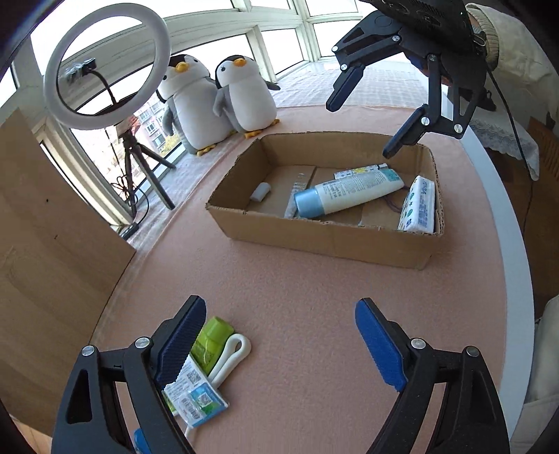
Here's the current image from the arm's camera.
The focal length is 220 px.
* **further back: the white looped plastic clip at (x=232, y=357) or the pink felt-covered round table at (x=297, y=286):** The pink felt-covered round table
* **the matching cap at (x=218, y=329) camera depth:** 197 millimeters
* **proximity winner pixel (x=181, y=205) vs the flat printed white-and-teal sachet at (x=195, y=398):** The flat printed white-and-teal sachet at (x=195, y=398)
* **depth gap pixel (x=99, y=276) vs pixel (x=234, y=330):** 67 millimeters
